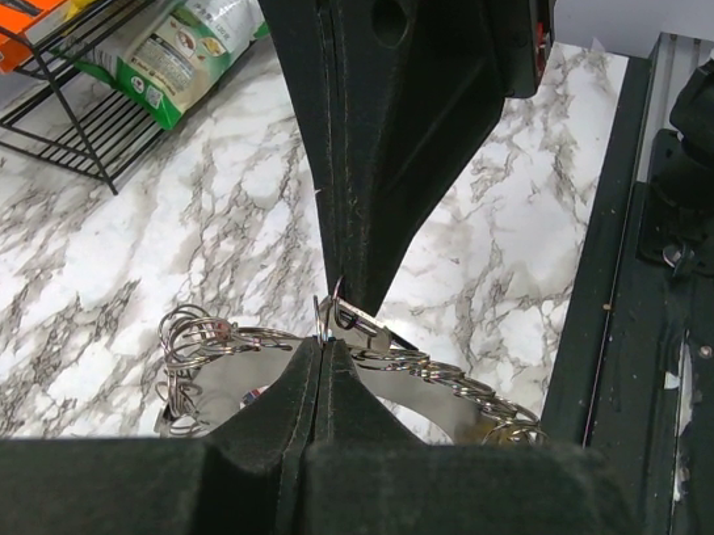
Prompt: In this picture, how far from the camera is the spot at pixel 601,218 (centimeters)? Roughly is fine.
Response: 53 centimeters.

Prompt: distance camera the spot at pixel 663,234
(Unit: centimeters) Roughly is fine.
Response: 50 centimeters.

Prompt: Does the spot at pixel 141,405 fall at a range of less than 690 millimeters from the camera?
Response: Yes.

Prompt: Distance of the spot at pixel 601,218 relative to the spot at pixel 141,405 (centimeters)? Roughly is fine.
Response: 47 centimeters.

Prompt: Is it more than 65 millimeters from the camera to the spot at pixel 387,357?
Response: Yes.

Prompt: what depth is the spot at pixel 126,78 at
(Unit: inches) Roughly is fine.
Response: 22 inches.

